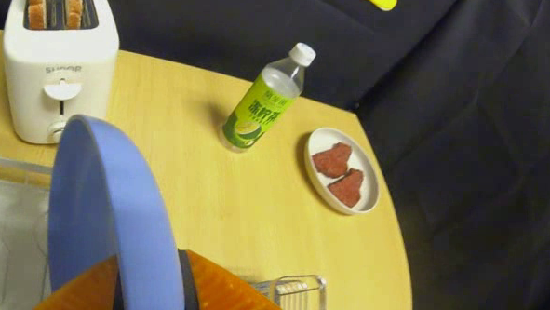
Prompt: Compute the depth of the surface at (261, 10) in camera coordinates. Roughly is fine. Tell me briefly.
Response: 570 mm, roughly.

Prompt: How far is the surface at (246, 307) from me, looking through this camera? Roughly is fine. Tell me briefly.
Response: 93 mm.

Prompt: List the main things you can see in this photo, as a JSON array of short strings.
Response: ["white toaster with bread", "plastic bottle with green label", "white dish", "two reddish-brown pieces of food", "blue round dish", "wire rack", "table"]

Prompt: Of the two, the table located at (207, 198) and the surface at (375, 182), which is closest to the camera? Tell me briefly.
Response: The table located at (207, 198) is nearer.

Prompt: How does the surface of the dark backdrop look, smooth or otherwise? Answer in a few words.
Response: Creased and wrinkled

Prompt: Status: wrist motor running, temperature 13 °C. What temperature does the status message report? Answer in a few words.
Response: 13 °C

Prompt: Estimate depth: the surface at (279, 238). Roughly is fine. Tell me briefly.
Response: Close to 425 mm.

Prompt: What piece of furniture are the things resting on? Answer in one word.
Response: Table

